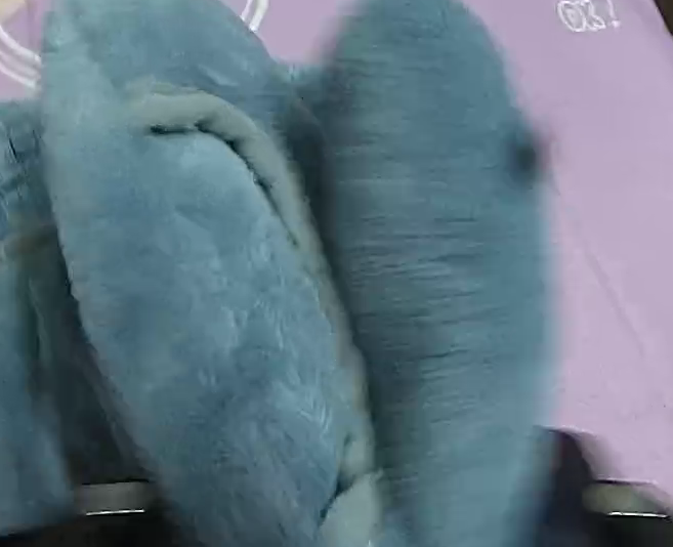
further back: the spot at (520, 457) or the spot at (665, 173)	the spot at (665, 173)
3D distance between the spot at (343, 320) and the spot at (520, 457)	3.6 cm
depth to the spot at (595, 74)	36.1 cm
